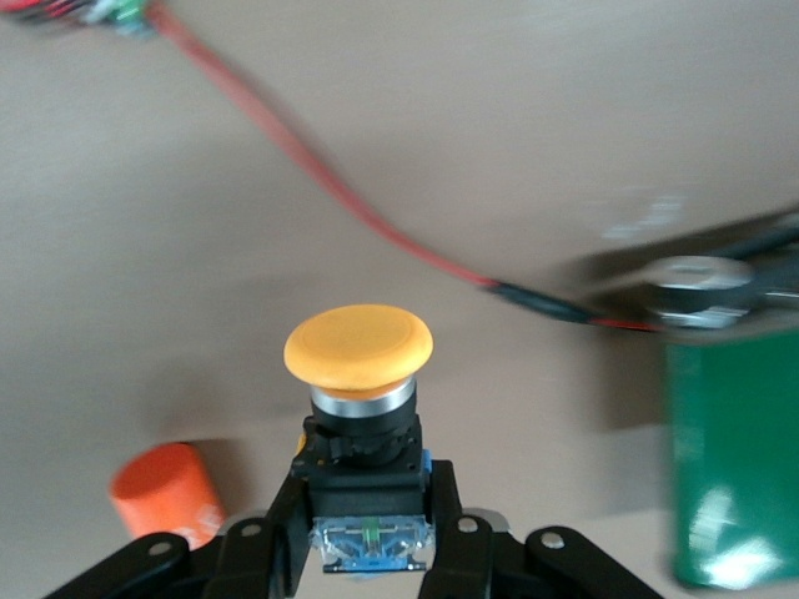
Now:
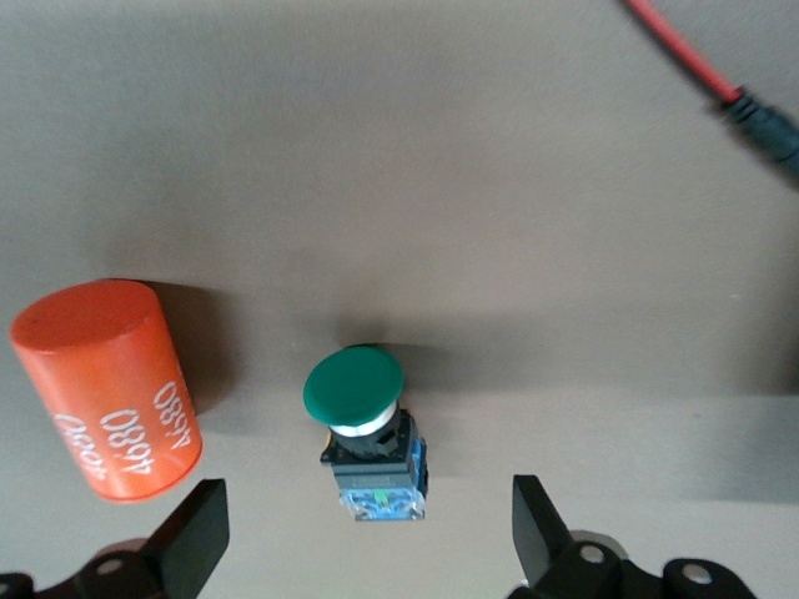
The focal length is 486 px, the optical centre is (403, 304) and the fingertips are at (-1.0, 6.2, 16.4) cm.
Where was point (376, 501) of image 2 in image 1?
[363, 538]
